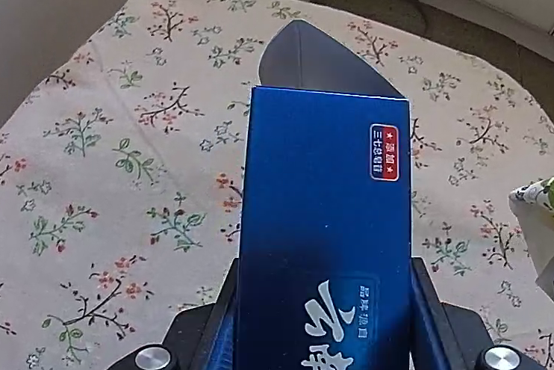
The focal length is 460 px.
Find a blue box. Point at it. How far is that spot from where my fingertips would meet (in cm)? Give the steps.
Where the fingertips would meet: at (328, 280), depth ≈ 13.1 cm
Blue box: at (324, 239), depth ≈ 10.1 cm
Forward = object depth - fingertip depth = 10.1 - 13.1 = -3.0 cm
Right of the fingertips ≈ -0.1 cm
Down from the fingertips ≈ -1.7 cm
Straight-line distance = sqrt(forward^2 + right^2 + down^2) = sqrt((-3.0)^2 + (-0.1)^2 + (-1.7)^2) = 3.4 cm
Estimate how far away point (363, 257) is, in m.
0.10
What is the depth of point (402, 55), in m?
0.45
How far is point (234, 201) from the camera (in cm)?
32.3
